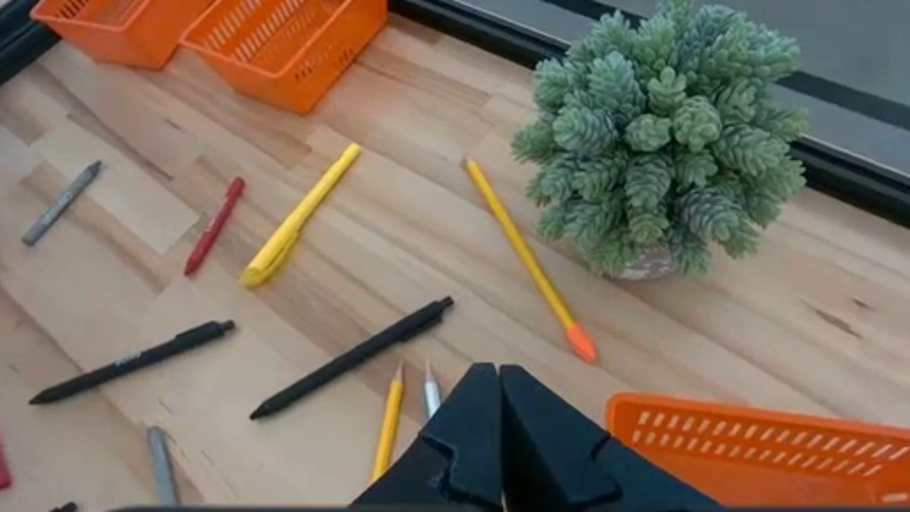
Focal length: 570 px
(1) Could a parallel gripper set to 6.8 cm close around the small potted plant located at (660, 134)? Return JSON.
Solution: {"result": false}
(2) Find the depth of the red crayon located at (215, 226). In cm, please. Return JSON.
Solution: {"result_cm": 42.7}
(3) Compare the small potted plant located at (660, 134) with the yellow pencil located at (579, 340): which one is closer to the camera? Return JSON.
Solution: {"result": "small potted plant"}
